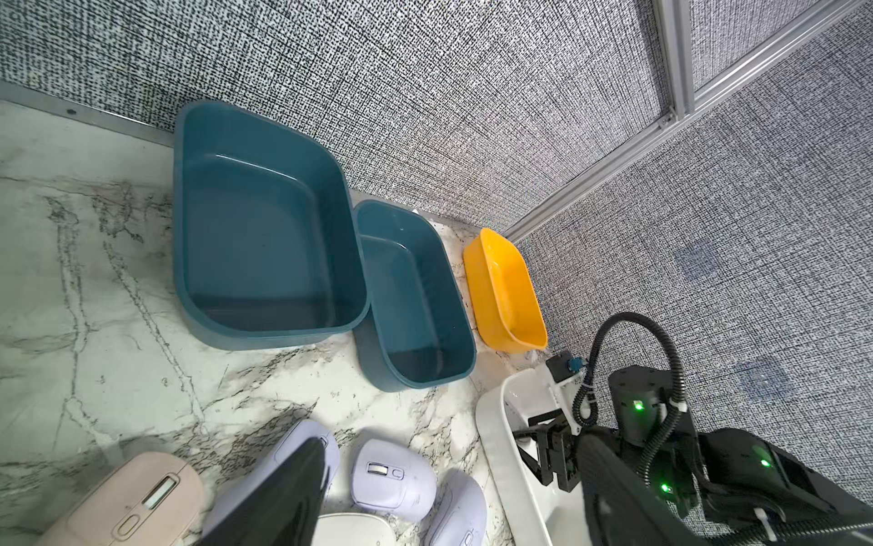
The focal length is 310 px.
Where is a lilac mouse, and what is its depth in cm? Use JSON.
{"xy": [459, 522], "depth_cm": 33.1}
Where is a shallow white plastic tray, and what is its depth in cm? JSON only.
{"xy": [532, 518], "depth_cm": 38.1}
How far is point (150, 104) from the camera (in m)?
0.32
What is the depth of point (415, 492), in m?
0.31
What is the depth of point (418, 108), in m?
0.45
